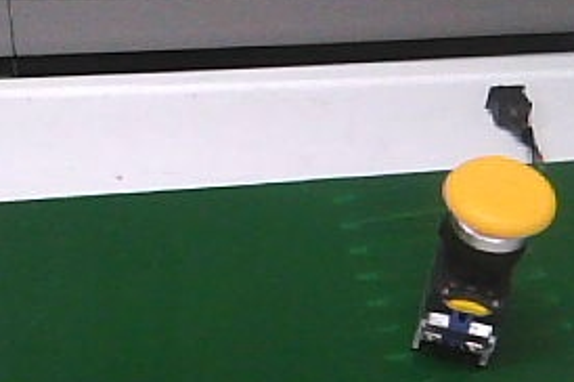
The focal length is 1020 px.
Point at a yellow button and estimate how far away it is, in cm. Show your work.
Location: (499, 196)
Endpoints: (445, 197), (556, 197)
Span in pixels = 556 − 445 = 111 px
Real span ≈ 3.6 cm
Depth = focal length × real span ÷ span in pixels = 1020 × 3.6 ÷ 111 = 33.1 cm
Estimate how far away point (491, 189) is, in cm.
34.8
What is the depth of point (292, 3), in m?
0.60
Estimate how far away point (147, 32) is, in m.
0.60
